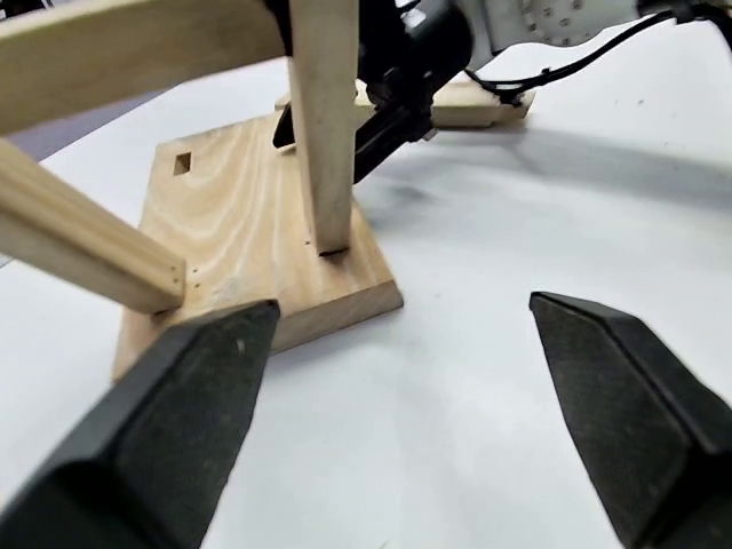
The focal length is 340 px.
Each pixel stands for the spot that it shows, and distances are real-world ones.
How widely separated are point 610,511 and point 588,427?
15 mm

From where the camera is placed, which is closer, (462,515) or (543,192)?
(462,515)

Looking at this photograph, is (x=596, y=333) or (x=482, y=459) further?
(x=482, y=459)

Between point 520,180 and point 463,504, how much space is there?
0.223 meters

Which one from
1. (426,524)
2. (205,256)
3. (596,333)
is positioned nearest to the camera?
(596,333)

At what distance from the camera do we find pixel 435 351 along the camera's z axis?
186mm

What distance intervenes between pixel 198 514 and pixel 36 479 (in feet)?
0.092

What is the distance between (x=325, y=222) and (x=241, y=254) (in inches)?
2.45

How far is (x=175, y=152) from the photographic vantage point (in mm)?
283

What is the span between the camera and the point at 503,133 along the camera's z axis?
0.304m

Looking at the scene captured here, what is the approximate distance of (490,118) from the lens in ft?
0.997

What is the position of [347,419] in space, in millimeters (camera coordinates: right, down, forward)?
(-15, 62, 170)

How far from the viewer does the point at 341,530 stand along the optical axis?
0.143m

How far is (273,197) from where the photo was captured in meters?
0.237

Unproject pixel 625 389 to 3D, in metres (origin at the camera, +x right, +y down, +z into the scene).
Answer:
(0.043, 0.017, 0.061)

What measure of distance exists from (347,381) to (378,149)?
0.494 ft

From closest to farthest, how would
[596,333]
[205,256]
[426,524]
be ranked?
[596,333] < [426,524] < [205,256]

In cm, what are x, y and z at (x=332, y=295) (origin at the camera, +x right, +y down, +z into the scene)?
(-2.5, 0.2, 18.6)

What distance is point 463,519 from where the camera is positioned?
139mm

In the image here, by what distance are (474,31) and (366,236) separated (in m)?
0.169

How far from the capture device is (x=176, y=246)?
8.75 inches

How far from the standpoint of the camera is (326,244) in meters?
0.198
